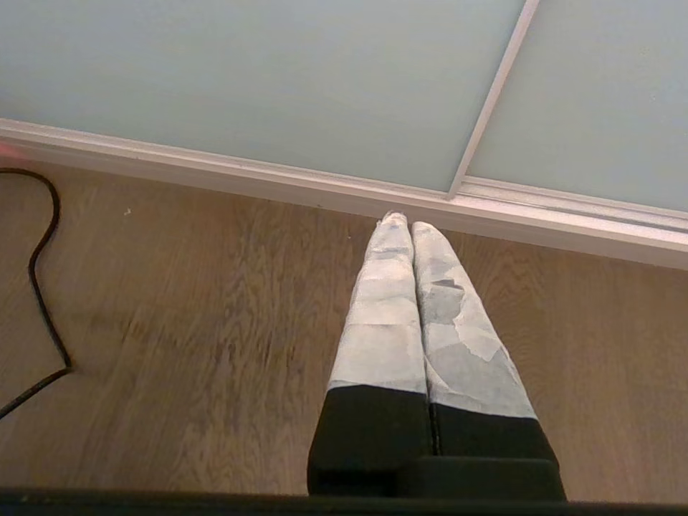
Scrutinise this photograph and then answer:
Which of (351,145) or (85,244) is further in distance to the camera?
(85,244)

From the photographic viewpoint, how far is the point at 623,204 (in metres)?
0.730

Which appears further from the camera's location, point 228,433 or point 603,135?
point 228,433

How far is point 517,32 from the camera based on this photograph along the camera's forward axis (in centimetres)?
48.5

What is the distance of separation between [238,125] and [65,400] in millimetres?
483

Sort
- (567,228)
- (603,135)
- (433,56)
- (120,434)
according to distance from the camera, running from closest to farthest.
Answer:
1. (433,56)
2. (603,135)
3. (120,434)
4. (567,228)

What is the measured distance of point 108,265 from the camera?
79.0 cm

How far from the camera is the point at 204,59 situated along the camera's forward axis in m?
0.610

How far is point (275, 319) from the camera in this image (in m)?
0.757

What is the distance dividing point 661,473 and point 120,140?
102.2cm

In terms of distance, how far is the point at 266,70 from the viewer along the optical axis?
0.607m

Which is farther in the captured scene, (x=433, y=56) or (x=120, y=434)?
(x=120, y=434)

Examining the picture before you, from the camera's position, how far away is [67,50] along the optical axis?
64.0 centimetres

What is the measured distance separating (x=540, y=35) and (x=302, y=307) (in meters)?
0.509

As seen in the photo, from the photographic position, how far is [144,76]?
2.159ft

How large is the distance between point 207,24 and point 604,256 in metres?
0.749

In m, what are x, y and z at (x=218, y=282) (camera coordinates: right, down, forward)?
(-0.207, 0.040, 0.782)

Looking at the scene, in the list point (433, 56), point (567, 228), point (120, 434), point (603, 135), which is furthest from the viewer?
point (567, 228)

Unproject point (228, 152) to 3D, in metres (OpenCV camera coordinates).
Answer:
(-0.192, -0.177, 0.786)

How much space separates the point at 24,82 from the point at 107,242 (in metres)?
0.267

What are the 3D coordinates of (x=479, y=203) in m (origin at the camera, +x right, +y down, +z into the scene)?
(0.229, -0.092, 0.771)

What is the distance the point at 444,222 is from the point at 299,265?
0.874ft

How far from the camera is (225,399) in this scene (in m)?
0.700
